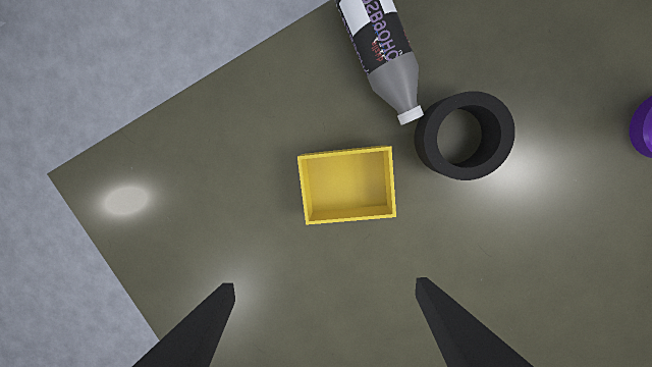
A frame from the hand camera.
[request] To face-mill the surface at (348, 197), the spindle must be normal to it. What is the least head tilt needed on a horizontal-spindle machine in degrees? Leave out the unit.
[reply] 90
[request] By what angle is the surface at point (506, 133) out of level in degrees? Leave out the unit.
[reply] 1
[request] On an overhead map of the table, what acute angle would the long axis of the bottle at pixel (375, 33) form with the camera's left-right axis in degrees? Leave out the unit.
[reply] 65
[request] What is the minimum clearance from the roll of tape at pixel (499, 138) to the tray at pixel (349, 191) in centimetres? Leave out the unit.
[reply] 4
